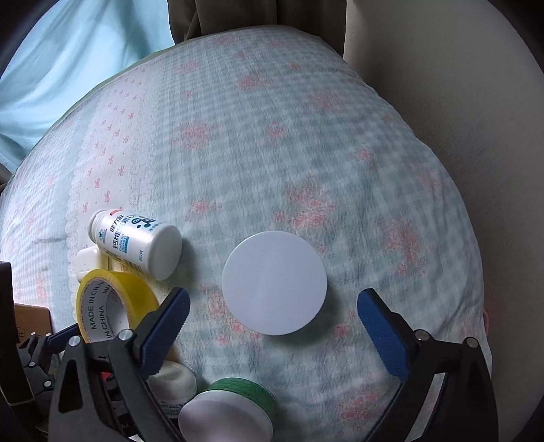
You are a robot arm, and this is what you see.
[INFO] measured depth of the point at [264, 112]: 21.8 cm.
[INFO] true distance the point at [140, 124] to the point at [277, 164]: 22.4 cm.
[INFO] Euclidean the point at [264, 112]–the point at [361, 324]: 24.3 cm.
[INFO] the point at [331, 309] distance from lens: 15.6 cm.
